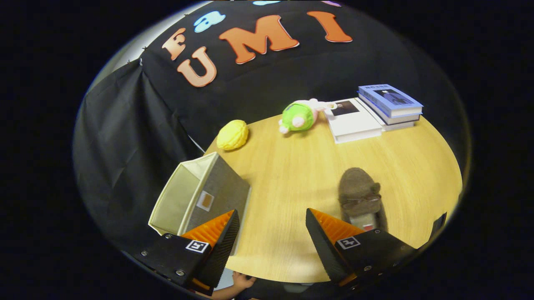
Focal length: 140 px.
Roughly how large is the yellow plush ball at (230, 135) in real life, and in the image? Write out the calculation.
True span ≈ 13.9 cm
Opposite edges: (218, 135), (248, 135)
Span in pixels = 248 - 218 = 30 px
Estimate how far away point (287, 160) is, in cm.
43.5
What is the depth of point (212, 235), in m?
0.083
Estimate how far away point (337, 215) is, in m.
0.231
